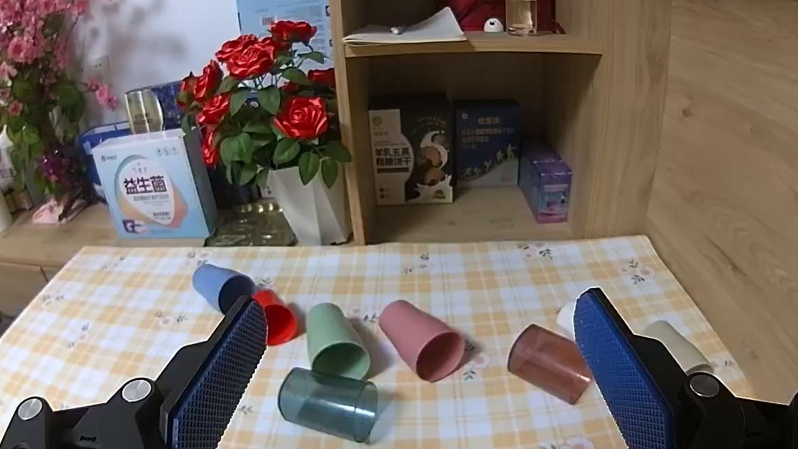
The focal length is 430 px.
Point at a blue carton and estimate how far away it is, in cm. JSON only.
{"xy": [486, 128], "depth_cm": 96.6}
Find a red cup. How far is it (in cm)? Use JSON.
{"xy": [444, 352], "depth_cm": 50.9}
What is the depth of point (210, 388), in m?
0.077
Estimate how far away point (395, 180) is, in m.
0.943
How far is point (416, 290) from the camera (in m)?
0.654
